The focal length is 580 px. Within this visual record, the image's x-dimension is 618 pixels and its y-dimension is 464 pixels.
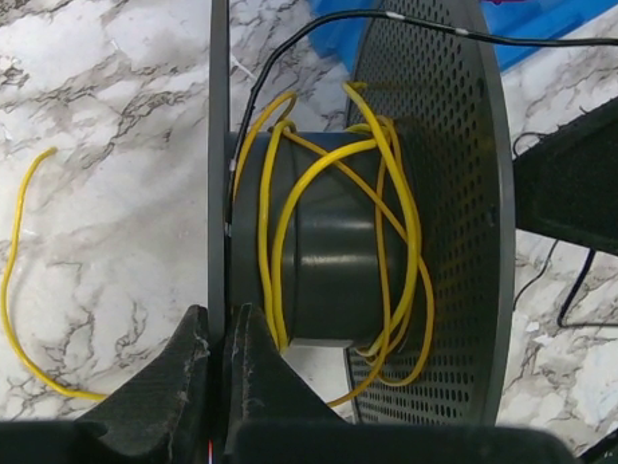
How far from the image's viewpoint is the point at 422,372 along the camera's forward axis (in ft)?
0.549

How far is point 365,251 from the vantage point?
0.179 meters

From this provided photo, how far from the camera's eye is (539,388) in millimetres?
360

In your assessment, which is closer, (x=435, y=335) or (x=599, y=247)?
(x=599, y=247)

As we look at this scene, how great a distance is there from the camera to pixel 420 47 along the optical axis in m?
0.171

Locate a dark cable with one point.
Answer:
[515, 42]

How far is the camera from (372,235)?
0.179 metres

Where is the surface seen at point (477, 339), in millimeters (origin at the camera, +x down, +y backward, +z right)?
(25, -139, 39)

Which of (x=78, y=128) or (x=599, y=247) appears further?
(x=78, y=128)

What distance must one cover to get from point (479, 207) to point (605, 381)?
287 millimetres

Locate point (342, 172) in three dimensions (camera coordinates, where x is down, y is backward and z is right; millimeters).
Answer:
(-18, -182, 10)

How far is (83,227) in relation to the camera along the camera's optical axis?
11.80 inches

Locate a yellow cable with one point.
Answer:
[380, 224]

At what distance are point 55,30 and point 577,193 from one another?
275mm

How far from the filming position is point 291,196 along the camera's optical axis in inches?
6.92

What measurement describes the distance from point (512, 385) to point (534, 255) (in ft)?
0.259

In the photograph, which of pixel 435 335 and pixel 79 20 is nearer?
pixel 435 335

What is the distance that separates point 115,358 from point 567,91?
311 mm

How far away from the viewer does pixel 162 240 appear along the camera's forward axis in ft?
1.016
